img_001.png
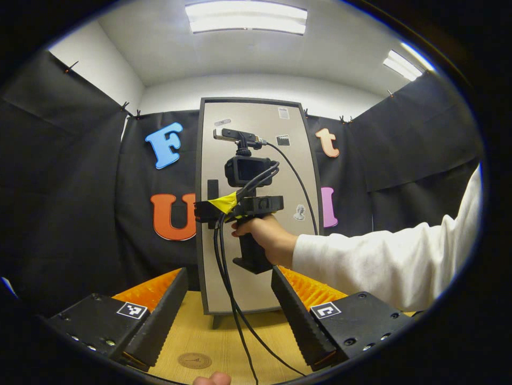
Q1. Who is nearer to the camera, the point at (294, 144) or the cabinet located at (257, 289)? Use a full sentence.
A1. Between the cabinet located at (257, 289) and the point at (294, 144), the nearer to the camera turns out to be the cabinet located at (257, 289).

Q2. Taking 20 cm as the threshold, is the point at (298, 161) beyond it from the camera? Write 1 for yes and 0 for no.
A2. 1

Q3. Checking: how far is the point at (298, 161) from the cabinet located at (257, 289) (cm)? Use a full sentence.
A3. Taking depth into account, the point at (298, 161) and the cabinet located at (257, 289) are 45.0 cm apart.

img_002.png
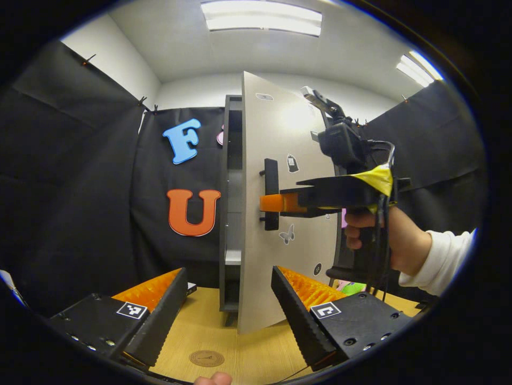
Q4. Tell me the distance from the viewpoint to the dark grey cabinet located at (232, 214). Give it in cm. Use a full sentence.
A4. Relative to the camera, the dark grey cabinet located at (232, 214) sits at a depth of 68.9 cm.

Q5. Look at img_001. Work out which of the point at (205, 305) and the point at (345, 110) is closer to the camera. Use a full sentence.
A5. Looking at the point at (205, 305) and the point at (345, 110), the camera sits closer to the point at (205, 305).

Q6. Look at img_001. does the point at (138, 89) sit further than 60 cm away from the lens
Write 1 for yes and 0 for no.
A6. 1

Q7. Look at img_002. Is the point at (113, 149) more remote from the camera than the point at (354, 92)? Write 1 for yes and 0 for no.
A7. 0

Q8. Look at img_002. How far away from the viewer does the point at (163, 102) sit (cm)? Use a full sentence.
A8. The z-distance from the camera to the point at (163, 102) is 151.5 cm.

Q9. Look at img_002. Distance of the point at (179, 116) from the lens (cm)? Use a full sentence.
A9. The depth of the point at (179, 116) is 101.2 cm.

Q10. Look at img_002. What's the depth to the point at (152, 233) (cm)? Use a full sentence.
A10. The distance between the lens and the point at (152, 233) is 78.9 cm.

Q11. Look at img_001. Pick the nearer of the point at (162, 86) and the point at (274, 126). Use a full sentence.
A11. Checking the point at (162, 86) against the point at (274, 126), the one with less depth is the point at (274, 126).

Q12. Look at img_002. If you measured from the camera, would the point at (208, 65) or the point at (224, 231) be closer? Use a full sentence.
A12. When the point at (208, 65) and the point at (224, 231) are compared by distance to the camera, the closer is the point at (224, 231).

